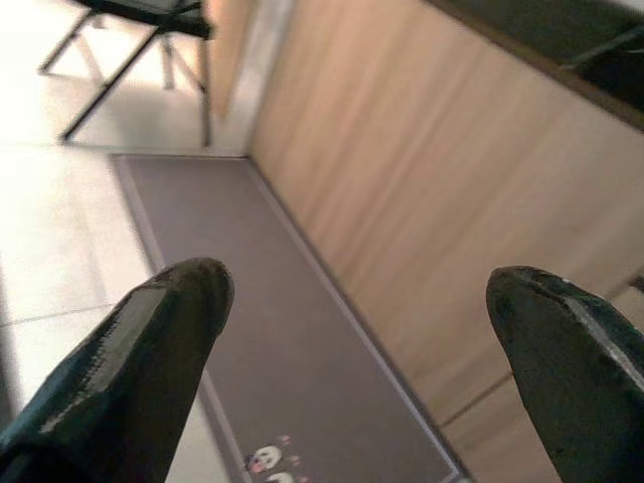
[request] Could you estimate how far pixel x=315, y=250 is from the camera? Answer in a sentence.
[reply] Looking through the camera, pixel x=315, y=250 is about 1.219 m away.
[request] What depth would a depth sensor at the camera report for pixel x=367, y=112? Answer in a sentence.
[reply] Seen from the camera, pixel x=367, y=112 lies at a depth of 1.018 m.
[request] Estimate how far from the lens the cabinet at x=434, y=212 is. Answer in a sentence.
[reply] The distance between the lens and the cabinet at x=434, y=212 is 0.911 m.
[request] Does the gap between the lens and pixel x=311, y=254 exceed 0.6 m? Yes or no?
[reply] yes
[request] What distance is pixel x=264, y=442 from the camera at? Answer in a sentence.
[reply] The camera's distance to pixel x=264, y=442 comes out to 0.789 m.
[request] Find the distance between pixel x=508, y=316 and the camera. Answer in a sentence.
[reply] Judging by eye, pixel x=508, y=316 is 0.092 m from the camera.
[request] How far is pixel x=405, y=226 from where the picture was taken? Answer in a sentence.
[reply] The camera's distance to pixel x=405, y=226 comes out to 0.984 m.
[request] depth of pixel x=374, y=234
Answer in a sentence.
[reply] From where the picture was taken, pixel x=374, y=234 is about 1.069 m away.
